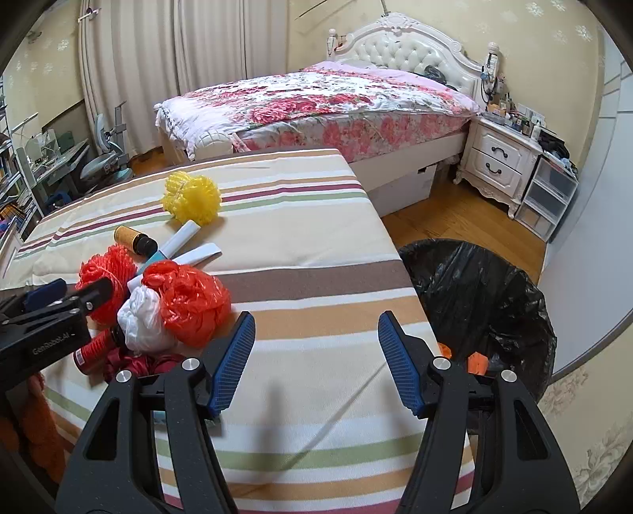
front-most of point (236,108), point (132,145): Point (236,108)
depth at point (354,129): 0.72 m
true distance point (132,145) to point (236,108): 2.37 m
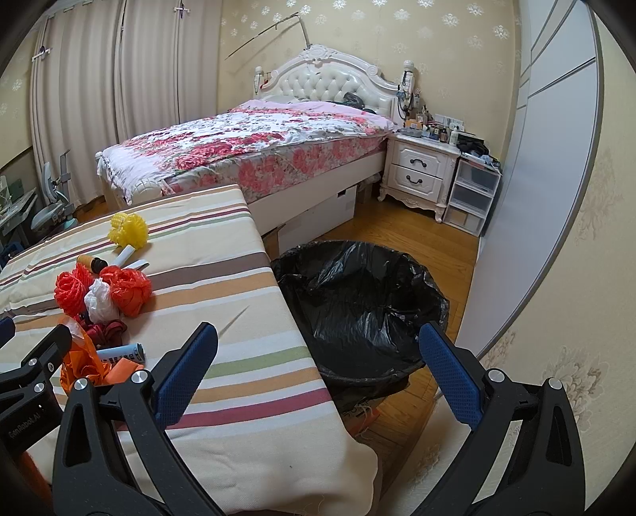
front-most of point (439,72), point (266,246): Point (266,246)
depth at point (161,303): 0.22 m
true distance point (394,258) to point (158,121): 3.03 m
